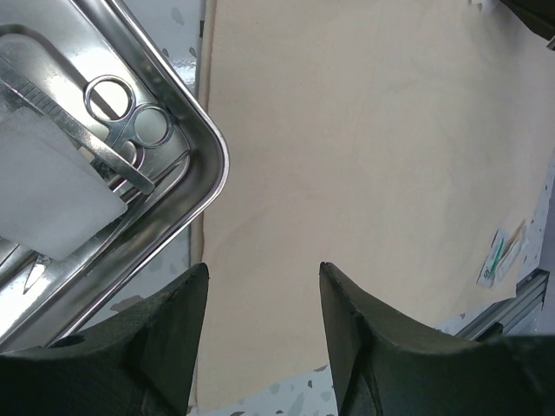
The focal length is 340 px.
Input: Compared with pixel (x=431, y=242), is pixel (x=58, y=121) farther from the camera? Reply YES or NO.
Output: NO
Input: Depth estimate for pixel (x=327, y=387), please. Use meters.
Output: 0.386 metres
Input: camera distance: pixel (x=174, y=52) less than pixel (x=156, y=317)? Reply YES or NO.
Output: NO
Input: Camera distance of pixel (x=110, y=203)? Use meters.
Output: 0.198 metres
